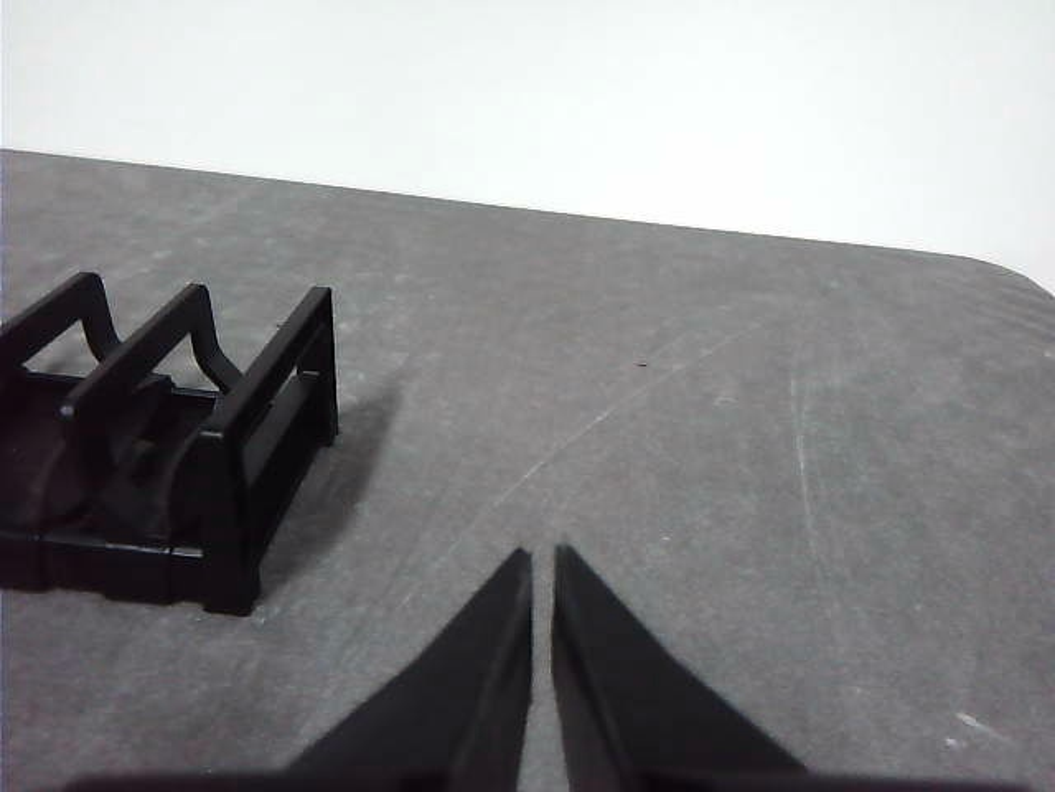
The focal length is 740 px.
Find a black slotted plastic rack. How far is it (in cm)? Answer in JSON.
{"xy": [152, 520], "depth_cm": 26.4}
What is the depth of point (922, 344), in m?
0.537
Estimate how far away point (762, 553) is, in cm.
32.6
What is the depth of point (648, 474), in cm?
36.7
